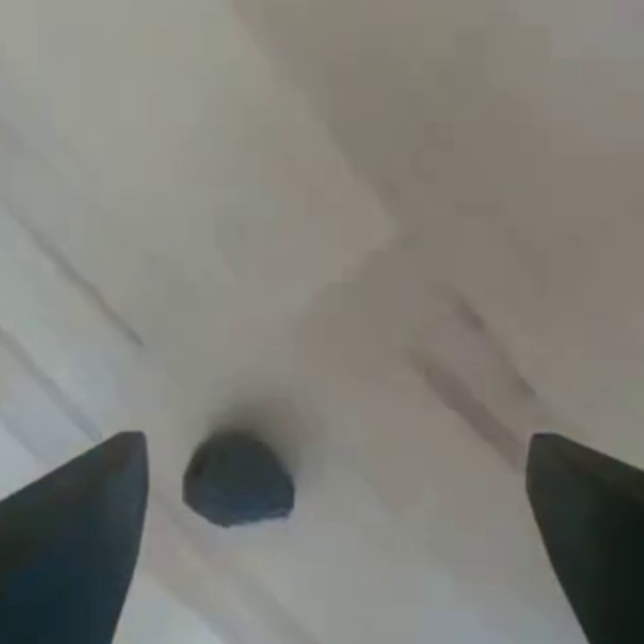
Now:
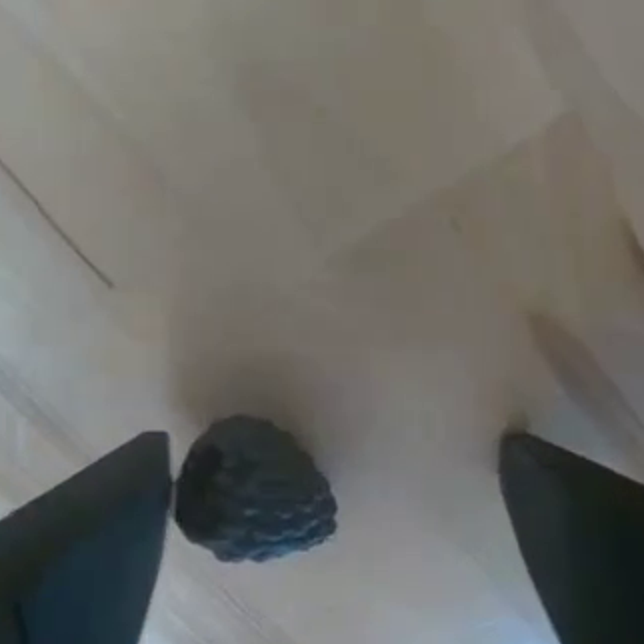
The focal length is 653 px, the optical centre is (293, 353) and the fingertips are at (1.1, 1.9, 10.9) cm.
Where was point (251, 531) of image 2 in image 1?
[231, 505]
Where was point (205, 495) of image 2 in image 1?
[200, 481]
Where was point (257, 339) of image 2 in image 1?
[241, 378]
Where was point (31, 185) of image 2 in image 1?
[100, 294]
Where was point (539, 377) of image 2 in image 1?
[422, 393]
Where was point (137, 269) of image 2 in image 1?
[163, 340]
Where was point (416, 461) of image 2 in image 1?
[352, 455]
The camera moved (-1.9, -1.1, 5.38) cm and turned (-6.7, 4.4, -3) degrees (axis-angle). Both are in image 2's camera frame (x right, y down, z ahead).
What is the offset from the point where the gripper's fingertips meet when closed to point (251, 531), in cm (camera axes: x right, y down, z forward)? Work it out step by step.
Match in image 1: (231, 505)
Lens distortion: small
Corrected for the turn = (231, 505) rotated by (6.7, -4.4, 3) degrees = (176, 423)
Shift in y = 423 - 531 = -108 px
Pixels from centre = 423 - 353 = 70 px
Depth = (focal length * move down - pixels from centre * move ahead) / shift = (653 * (-1.1) - 70 * 5.38) / (-108) = (-718.3 - 376.6) / (-108) = -1094.9 / (-108) = 10.1 cm
Right of the camera = (x - centre x) * depth / focal length = (251 - 293) * 10.1 / 653 = -0.6 cm
Down from the camera = (y - centre y) * depth / focal length = (531 - 353) * 10.1 / 653 = 2.8 cm
From the fingertips = (right, down, depth) - fingertips = (-0.6, 2.8, 10.1) - (1.1, 1.9, 10.9) = (-1.7, 0.9, -0.8) cm
Between the fingers? yes
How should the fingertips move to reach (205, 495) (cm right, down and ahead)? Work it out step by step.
Match in image 1: (200, 481)
Lens distortion: small
Corrected for the turn = (200, 481) rotated by (6.7, -4.4, 3) degrees = (145, 398)
Shift in y = 398 - 495 = -97 px
Pixels from centre = 398 - 353 = 45 px
Depth = (focal length * move down - pixels from centre * move ahead) / shift = (653 * (-1.1) - 45 * 5.38) / (-97) = (-718.3 - 242.1) / (-97) = -960.4 / (-97) = 9.9 cm
Right of the camera = (x - centre x) * depth / focal length = (205 - 293) * 9.9 / 653 = -1.3 cm
Down from the camera = (y - centre y) * depth / focal length = (495 - 353) * 9.9 / 653 = 2.2 cm
From the fingertips = (right, down, depth) - fingertips = (-1.3, 2.2, 9.9) - (1.1, 1.9, 10.9) = (-2.4, 0.3, -1.0) cm
Between the fingers? maybe
